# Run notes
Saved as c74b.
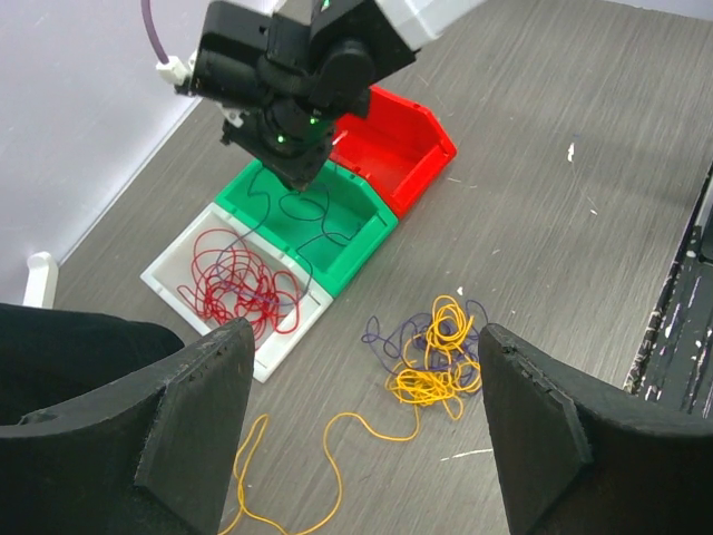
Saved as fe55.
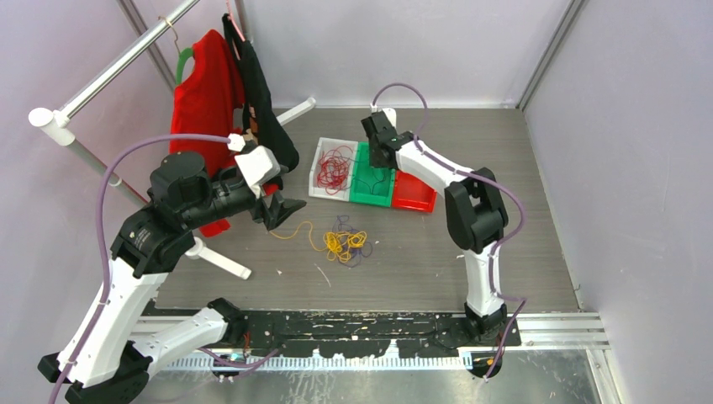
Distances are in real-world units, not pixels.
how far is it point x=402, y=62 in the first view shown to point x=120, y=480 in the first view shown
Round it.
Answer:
around 32 cm
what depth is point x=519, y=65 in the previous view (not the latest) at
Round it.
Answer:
around 68 cm
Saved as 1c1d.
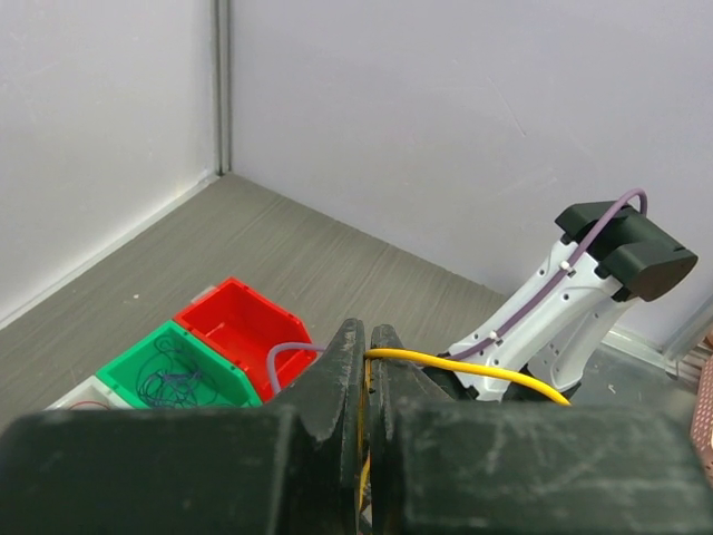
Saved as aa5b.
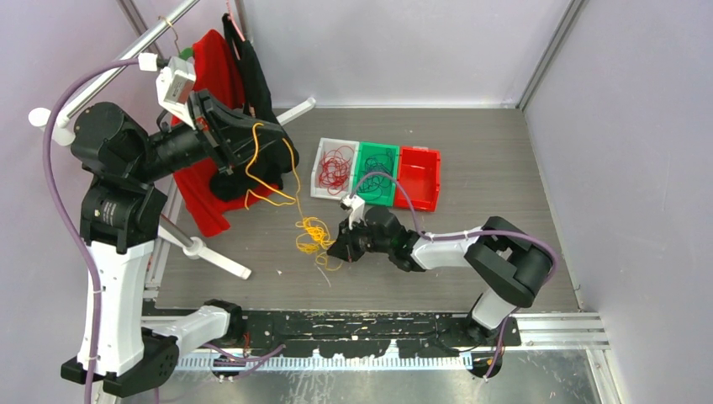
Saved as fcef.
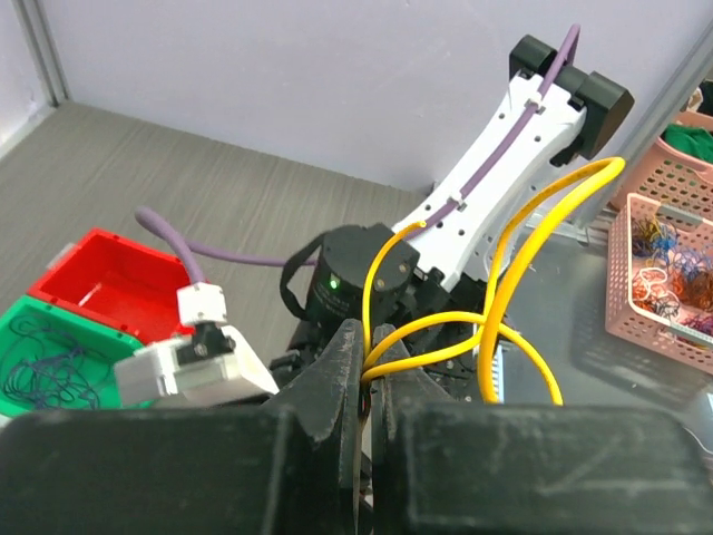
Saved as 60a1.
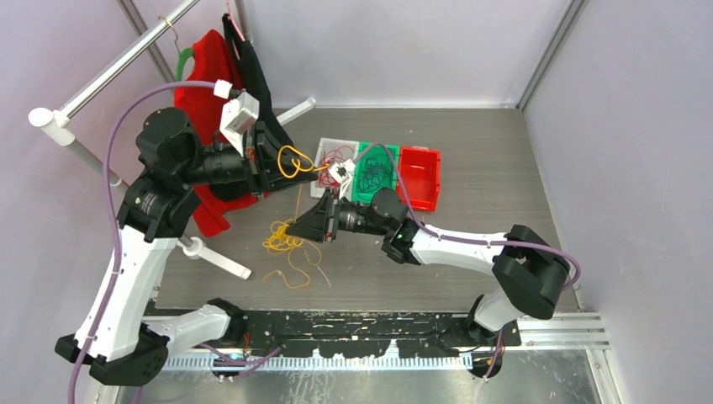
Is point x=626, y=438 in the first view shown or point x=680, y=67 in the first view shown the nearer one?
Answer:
point x=626, y=438 in the first view shown
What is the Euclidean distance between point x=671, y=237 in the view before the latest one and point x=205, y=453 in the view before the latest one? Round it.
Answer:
around 101 cm
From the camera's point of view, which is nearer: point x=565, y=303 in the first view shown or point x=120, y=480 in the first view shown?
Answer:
point x=120, y=480 in the first view shown
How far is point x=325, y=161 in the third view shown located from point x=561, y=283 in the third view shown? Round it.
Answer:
around 65 cm
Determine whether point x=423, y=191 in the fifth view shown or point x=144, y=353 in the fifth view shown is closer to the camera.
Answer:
point x=144, y=353 in the fifth view shown
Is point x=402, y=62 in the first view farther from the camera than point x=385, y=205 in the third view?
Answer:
no
